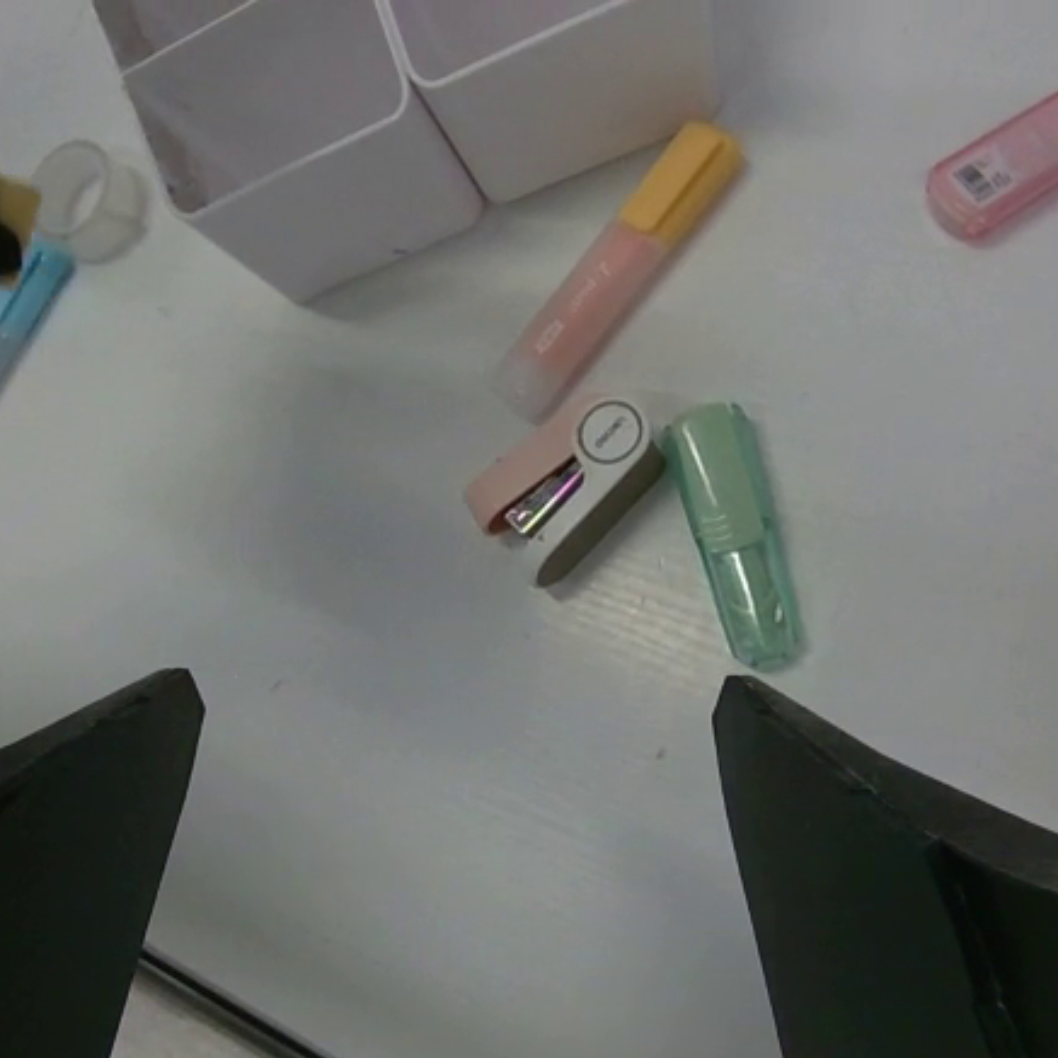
The overall length of the green highlighter works out to 0.09m.
The z-distance from the camera to the green highlighter is 0.30m.
